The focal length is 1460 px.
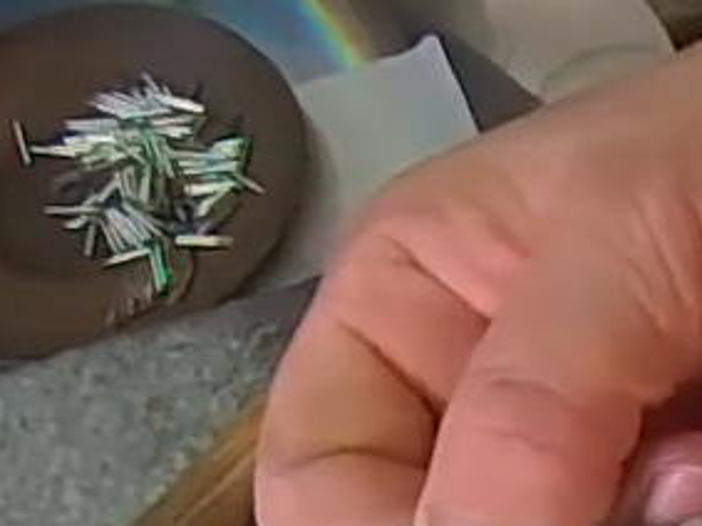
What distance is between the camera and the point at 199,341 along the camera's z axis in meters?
0.292

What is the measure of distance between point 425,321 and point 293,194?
0.186 metres

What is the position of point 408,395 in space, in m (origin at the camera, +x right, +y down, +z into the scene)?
(0.008, 0.018, 0.198)

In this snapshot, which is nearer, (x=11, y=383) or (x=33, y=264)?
(x=11, y=383)

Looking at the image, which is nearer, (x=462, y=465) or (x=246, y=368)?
(x=462, y=465)

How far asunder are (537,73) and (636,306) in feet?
3.159

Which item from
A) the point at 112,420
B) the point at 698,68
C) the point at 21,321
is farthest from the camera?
the point at 21,321

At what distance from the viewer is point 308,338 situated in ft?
0.654

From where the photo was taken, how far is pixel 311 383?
0.197 metres

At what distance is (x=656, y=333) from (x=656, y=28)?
1072 mm

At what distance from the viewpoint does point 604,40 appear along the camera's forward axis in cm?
116.0

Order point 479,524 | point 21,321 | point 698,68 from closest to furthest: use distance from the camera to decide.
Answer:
point 479,524 → point 698,68 → point 21,321

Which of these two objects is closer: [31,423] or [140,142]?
[31,423]

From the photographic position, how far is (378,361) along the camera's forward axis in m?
0.197

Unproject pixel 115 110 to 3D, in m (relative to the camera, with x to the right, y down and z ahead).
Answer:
(-0.064, -0.042, 0.403)

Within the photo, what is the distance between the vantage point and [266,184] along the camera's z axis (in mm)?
383

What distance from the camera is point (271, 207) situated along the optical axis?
1.237 feet

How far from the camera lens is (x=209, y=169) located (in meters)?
0.385

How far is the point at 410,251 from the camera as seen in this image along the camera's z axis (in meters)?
0.200

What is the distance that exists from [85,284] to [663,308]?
227mm

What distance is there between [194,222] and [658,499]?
0.726ft

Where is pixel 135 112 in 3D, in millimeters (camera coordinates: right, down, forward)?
(-59, -41, 401)

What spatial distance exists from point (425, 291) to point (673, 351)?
4.0cm
